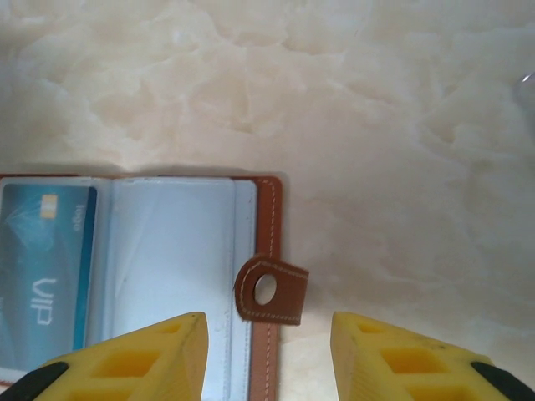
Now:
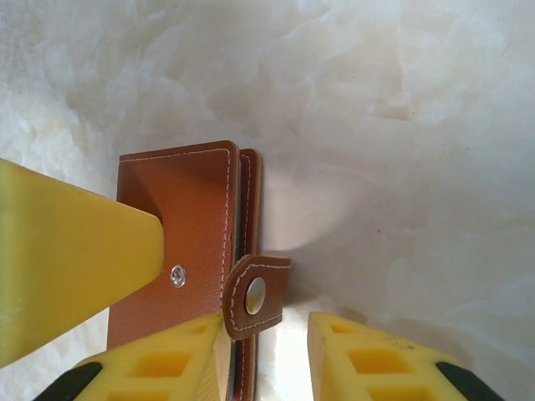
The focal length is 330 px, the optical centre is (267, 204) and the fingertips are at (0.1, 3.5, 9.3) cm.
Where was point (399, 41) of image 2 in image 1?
[245, 79]
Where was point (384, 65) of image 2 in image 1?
[235, 94]
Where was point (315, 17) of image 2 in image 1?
[187, 52]
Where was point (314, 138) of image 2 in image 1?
[187, 142]
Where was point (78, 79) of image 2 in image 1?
out of view
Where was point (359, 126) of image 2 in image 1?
[219, 135]
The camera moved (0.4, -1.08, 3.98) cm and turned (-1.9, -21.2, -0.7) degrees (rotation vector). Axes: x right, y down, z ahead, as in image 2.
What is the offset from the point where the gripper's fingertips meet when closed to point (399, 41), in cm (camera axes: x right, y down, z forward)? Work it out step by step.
Same point in image 1: (245, 79)
Lens distortion: small, but the shift is too small to rely on once the turn is undone
Depth by eye ≈ 10.7 cm
Right of the camera = (x − centre x) × depth / focal length = (399 − 267) × 10.7 / 330 = 4.3 cm
Down from the camera = (y − centre y) × depth / focal length = (41 − 204) × 10.7 / 330 = -5.3 cm
From the fingertips = (right, down, depth) − fingertips = (4.3, -5.3, 10.7) − (0.1, 3.5, 9.3) = (4.2, -8.8, 1.4) cm
Would closing now pinch that exact spot? no
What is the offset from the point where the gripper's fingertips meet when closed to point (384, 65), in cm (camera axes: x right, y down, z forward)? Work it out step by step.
Same point in image 1: (235, 94)
Lens distortion: small
Corrected for the turn = (235, 94) rotated by (1.9, 21.2, 0.7) degrees = (361, 78)
Shift in x = 361 − 384 = -23 px
Pixels from centre = 361 − 267 = 94 px
Depth = (focal length × move right − pixels from centre × move ahead) / shift = (330 × 0.4 − 94 × 3.98) / (-23) = (132 − 374.12) / (-23) = -242.12 / (-23) = 10.5 cm
Right of the camera = (x − centre x) × depth / focal length = (384 − 267) × 10.5 / 330 = 3.7 cm
Down from the camera = (y − centre y) × depth / focal length = (65 − 204) × 10.5 / 330 = -4.4 cm
From the fingertips = (right, down, depth) − fingertips = (3.7, -4.4, 10.5) − (0.1, 3.5, 9.3) = (3.6, -7.9, 1.2) cm
Would closing now pinch that exact spot? no
